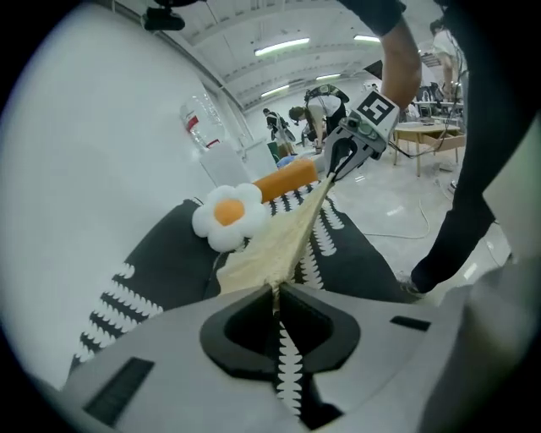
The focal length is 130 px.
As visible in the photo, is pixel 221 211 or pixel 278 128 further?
pixel 278 128

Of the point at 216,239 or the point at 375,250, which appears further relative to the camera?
the point at 216,239

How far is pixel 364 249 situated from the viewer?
30.7cm

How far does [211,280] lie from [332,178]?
1.637ft

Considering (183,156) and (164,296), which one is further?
(183,156)

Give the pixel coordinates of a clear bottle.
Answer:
(199,123)

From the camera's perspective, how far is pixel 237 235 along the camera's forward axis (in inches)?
19.88

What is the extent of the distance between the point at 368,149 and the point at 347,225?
269 mm

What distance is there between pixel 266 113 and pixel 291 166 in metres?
4.000

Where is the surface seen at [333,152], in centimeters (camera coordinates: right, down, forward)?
(12.6, -13.4, 23.3)

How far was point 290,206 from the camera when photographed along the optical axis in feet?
1.858

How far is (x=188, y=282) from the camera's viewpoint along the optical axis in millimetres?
359

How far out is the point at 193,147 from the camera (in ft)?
2.698

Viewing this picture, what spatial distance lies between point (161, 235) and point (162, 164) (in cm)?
41.0

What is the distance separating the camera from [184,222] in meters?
0.478

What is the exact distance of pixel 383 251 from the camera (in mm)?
602

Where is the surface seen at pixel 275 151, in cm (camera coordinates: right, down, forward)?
(8.4, -175.2, 319.5)

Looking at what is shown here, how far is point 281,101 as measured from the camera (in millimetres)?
4165
